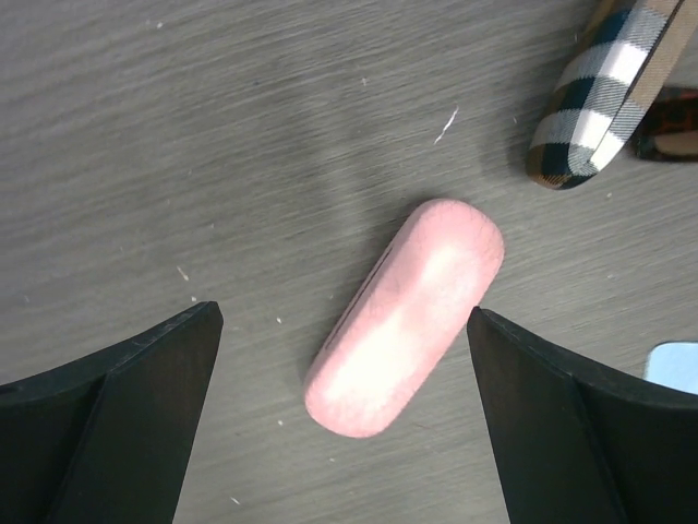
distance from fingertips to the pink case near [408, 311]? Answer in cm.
9.7 centimetres.
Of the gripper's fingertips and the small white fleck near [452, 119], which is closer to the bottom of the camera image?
The gripper's fingertips.
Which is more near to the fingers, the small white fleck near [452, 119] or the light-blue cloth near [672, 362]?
The small white fleck.
